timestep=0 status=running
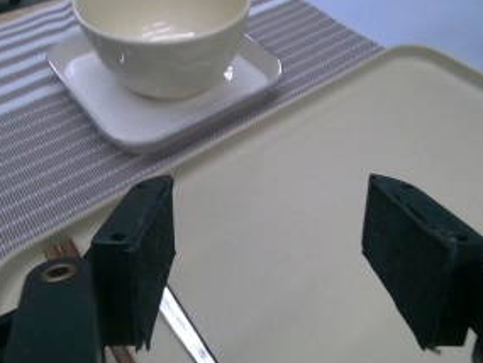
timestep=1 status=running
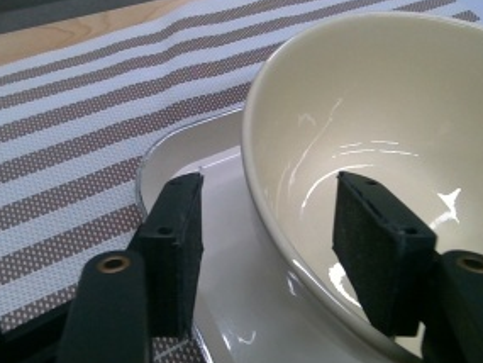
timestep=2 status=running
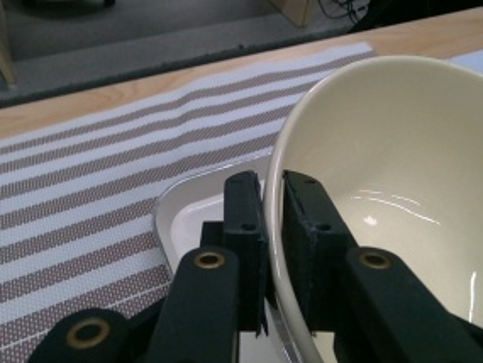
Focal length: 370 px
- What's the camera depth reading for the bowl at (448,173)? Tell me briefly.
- Depth: 6.5 inches.
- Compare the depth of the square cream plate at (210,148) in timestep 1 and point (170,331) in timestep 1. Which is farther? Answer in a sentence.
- That would be the square cream plate at (210,148) in timestep 1.
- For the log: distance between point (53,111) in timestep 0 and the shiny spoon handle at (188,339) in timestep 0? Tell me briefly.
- Straight line: 7.9 inches.
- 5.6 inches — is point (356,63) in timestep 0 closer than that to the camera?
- Nope
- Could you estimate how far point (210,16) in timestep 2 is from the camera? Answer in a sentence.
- It's 62.4 inches away.
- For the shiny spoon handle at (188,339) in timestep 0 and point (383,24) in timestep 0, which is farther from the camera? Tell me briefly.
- Farther: point (383,24) in timestep 0
